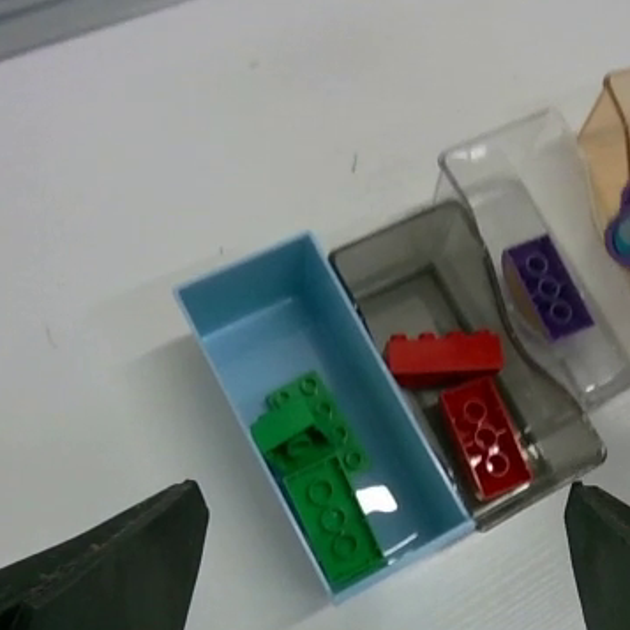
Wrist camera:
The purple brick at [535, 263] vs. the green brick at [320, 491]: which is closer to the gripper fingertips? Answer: the green brick
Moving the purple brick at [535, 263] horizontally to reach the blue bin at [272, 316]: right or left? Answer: left
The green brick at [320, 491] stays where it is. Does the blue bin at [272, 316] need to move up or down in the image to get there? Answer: down
